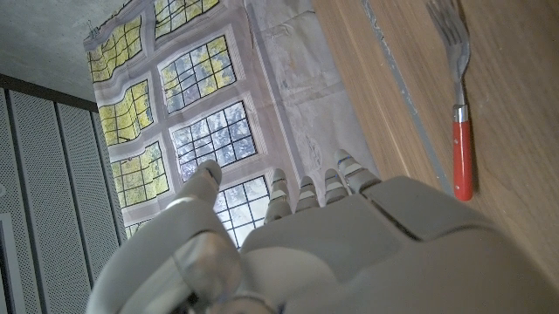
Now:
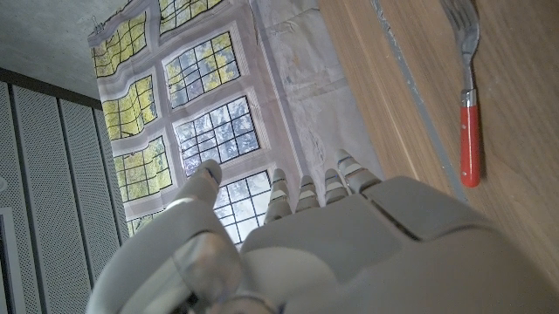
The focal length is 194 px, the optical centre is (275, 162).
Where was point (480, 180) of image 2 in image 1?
[473, 194]
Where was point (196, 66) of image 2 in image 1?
[192, 71]
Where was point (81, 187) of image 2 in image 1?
[81, 192]
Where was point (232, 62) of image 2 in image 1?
[228, 66]
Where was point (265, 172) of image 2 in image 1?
[262, 177]
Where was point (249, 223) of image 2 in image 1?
[246, 228]
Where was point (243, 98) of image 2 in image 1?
[239, 103]
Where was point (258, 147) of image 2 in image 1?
[254, 153]
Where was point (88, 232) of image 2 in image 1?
[88, 236]
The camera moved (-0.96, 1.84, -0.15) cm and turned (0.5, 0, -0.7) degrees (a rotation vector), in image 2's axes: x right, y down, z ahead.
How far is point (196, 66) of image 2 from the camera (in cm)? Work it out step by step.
In image 1: (192, 71)
Lens distortion: small, but non-square pixels can throw off triangulation
Depth by eye: about 66.6 cm
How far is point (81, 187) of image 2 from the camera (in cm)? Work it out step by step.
In image 1: (81, 192)
Lens distortion: small
Corrected for the turn = (81, 192) rotated by (-0.5, 0, 0.7) degrees = (80, 191)
Parallax in y = 191 - 187 = 4 px, too small to triangulate
Depth by eye: about 115.0 cm
